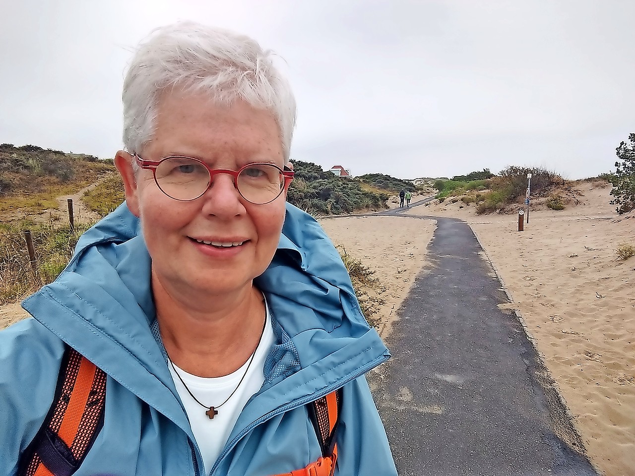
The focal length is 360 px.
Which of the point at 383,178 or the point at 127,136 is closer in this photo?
the point at 127,136

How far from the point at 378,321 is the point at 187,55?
525 cm

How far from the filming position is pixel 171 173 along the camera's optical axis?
41.1 inches

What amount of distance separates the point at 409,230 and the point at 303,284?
1501 centimetres

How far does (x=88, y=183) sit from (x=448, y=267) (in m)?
25.2

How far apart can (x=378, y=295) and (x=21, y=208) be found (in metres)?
17.0

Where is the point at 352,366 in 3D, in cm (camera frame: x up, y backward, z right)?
(-45, -127, 12)

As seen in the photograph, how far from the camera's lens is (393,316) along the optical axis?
19.4ft

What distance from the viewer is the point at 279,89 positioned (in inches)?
45.6

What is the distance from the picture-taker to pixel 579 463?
293 centimetres

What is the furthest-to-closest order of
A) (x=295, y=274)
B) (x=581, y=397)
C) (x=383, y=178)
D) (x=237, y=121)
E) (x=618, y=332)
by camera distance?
1. (x=383, y=178)
2. (x=618, y=332)
3. (x=581, y=397)
4. (x=295, y=274)
5. (x=237, y=121)

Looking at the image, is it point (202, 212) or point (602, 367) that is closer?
point (202, 212)

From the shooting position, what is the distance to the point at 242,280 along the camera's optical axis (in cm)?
115

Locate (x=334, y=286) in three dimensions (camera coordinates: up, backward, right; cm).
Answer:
(-20, -150, 7)

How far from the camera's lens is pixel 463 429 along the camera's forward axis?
334 cm

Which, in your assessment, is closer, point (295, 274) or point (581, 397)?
point (295, 274)

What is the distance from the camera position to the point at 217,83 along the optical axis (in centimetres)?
103

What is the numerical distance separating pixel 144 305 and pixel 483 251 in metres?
11.0

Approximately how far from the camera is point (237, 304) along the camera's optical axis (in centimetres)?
130

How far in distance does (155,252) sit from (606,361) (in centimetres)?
543

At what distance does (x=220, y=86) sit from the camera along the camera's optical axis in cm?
103

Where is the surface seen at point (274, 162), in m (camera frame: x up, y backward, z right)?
(0.24, -1.15, -0.14)

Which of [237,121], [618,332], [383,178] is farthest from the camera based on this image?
[383,178]
